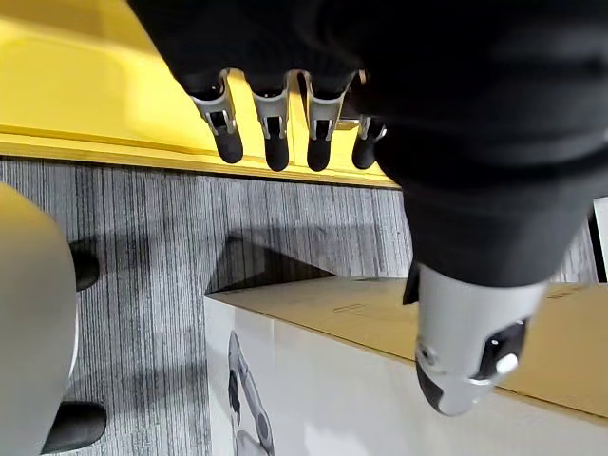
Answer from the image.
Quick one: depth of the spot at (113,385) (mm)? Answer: 471 mm
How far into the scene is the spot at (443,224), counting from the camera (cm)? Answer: 6.2 cm
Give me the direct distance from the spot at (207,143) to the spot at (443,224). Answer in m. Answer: 0.432 m
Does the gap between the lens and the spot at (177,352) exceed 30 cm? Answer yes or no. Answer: Yes
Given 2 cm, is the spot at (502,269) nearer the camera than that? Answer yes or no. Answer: No
